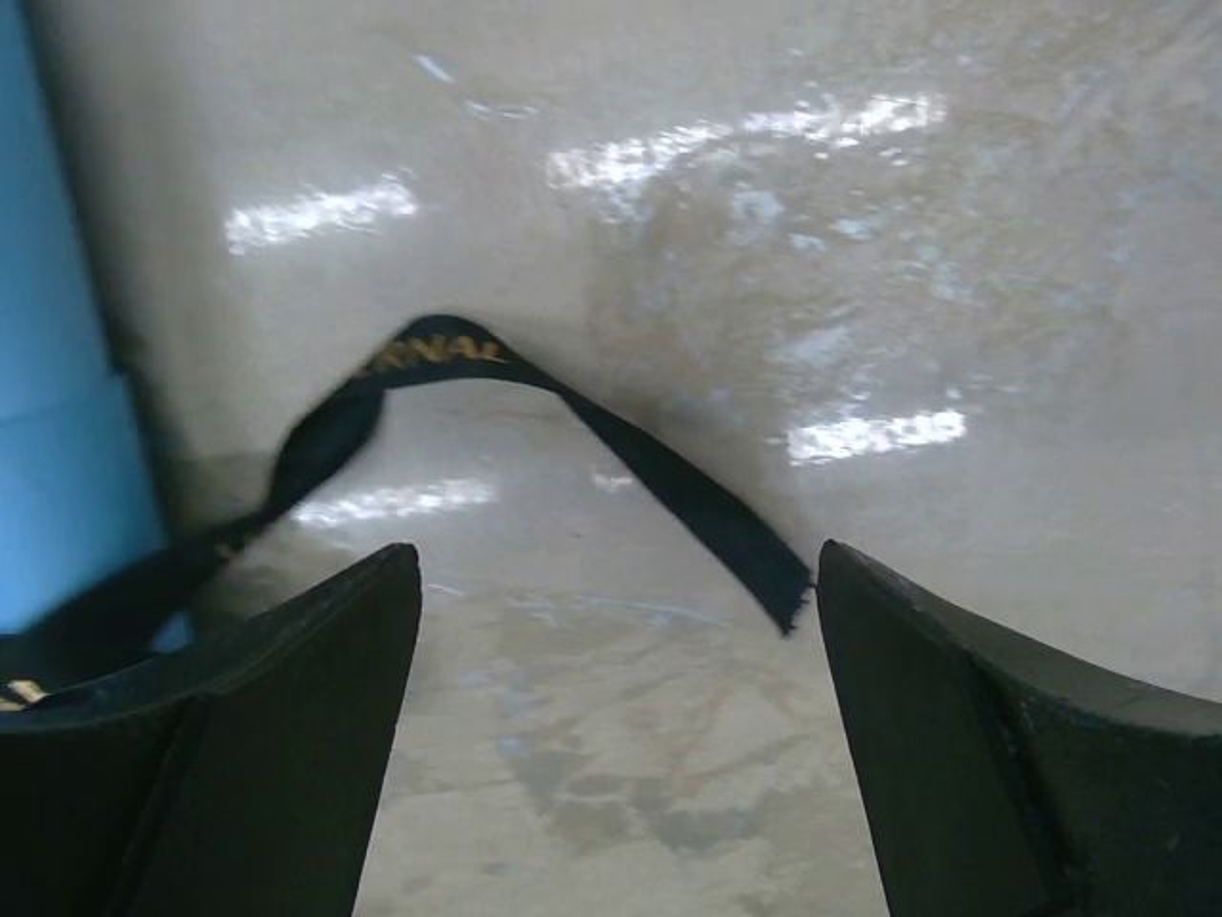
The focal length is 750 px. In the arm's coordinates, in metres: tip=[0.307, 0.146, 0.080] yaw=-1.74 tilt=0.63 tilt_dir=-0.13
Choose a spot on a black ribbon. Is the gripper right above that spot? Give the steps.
Black ribbon: at (90, 639)
Spot straight below the gripper: (628, 473)
Offset right in the image ~ -0.130 m
Offset up in the image ~ -0.030 m
Image right, in the arm's axes = (cos(yaw), sin(yaw)) = (cos(-1.74), sin(-1.74)) = (-0.168, -0.986)
Image up, in the arm's axes = (-sin(yaw), cos(yaw)) = (0.986, -0.168)
Move = offset right * image right + offset up * image up = -0.130 * (-0.168, -0.986) + (-0.030) * (0.986, -0.168) = (-0.008, 0.133) m
Target = tip + move = (0.307, 0.146) + (-0.008, 0.133) = (0.299, 0.279) m
Distance to move = sqrt((-0.008)**2 + 0.133**2) = 0.133 m
Lined up (within 0.02 m)? 0.133 >= 0.02, so no
